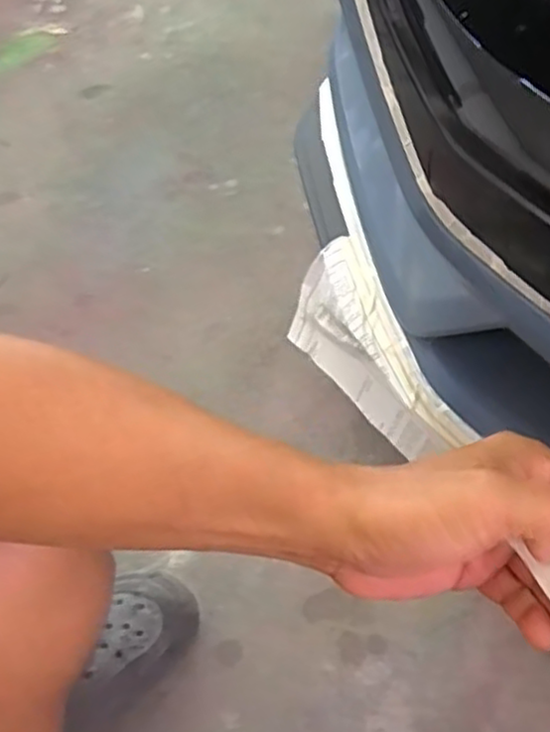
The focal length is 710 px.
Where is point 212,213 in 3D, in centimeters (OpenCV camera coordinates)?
(-8.2, -21.2, 103.9)

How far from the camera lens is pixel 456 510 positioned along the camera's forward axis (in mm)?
267

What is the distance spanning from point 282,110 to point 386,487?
3.190 ft

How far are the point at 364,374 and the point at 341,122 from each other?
0.873ft

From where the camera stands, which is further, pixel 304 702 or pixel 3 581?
pixel 304 702

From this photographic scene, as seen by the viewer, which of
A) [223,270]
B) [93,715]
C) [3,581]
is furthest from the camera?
[223,270]

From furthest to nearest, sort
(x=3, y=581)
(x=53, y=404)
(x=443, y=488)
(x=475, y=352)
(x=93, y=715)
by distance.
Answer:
(x=93, y=715) > (x=475, y=352) > (x=3, y=581) > (x=53, y=404) > (x=443, y=488)

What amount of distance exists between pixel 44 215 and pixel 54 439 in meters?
0.86

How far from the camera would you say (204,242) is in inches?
39.62

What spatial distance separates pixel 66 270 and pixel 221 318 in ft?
0.82

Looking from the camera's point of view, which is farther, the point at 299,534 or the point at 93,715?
the point at 93,715

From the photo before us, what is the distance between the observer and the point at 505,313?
41.7 cm

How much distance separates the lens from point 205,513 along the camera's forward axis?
30.7 cm

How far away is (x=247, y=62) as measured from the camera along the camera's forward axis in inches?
48.63

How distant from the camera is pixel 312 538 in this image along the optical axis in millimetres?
298

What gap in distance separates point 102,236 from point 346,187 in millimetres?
434

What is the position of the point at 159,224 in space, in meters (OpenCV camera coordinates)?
(-0.156, -0.196, 1.045)

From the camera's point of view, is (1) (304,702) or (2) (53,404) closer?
(2) (53,404)

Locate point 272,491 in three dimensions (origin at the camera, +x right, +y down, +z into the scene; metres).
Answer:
(0.000, 0.053, 0.297)

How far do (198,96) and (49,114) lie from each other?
0.23 m

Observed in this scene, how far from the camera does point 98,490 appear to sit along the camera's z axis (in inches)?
12.04

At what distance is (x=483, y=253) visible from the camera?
39.8cm

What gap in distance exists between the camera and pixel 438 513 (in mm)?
269
